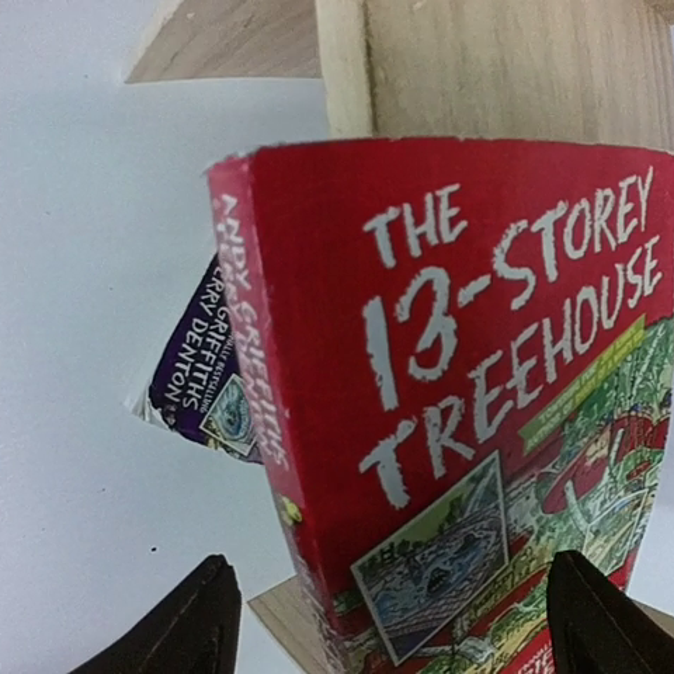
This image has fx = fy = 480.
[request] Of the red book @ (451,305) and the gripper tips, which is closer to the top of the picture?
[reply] the red book @ (451,305)
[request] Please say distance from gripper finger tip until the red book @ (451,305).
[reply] 2.4 inches
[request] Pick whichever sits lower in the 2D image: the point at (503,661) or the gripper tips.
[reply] the point at (503,661)
